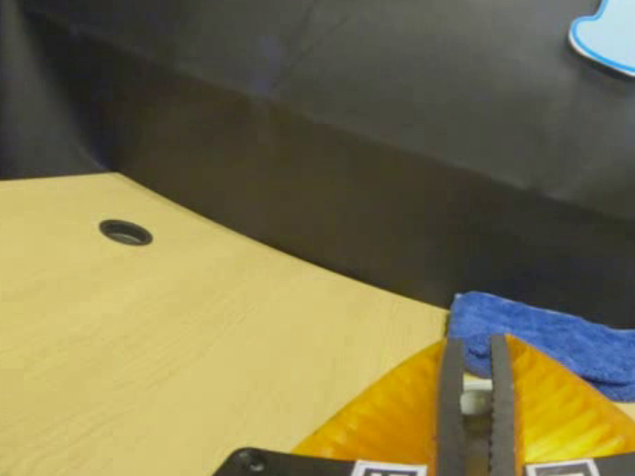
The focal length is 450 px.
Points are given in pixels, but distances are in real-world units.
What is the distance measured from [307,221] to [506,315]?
261 millimetres

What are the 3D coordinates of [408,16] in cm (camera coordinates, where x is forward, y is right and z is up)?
(43.8, 9.1, 28.3)

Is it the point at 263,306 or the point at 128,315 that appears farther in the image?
the point at 263,306

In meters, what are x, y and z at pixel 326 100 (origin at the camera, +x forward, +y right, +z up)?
(0.485, 0.005, 0.174)

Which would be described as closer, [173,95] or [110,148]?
[173,95]

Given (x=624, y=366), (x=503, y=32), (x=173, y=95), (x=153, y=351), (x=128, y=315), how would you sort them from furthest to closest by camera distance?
(x=173, y=95)
(x=503, y=32)
(x=624, y=366)
(x=128, y=315)
(x=153, y=351)

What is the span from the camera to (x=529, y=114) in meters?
0.436

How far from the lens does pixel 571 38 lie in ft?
1.299

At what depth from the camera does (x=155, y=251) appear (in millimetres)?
432

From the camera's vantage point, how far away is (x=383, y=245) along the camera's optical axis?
523mm

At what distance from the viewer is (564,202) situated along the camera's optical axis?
454mm

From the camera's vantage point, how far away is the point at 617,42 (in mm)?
384

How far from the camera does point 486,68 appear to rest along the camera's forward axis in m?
0.434

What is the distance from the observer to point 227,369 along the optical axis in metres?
0.292

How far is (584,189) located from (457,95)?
198mm

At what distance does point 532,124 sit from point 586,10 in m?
0.181

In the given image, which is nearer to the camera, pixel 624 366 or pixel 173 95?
pixel 624 366

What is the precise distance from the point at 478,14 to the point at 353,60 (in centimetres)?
15.9

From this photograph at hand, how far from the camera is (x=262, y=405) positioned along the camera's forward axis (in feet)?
0.869

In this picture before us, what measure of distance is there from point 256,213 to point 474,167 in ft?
0.889

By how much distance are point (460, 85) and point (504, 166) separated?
0.384 feet

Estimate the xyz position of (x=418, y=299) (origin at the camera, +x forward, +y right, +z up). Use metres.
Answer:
(0.533, 0.119, -0.088)

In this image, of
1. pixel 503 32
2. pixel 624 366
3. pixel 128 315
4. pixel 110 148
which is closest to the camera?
pixel 128 315
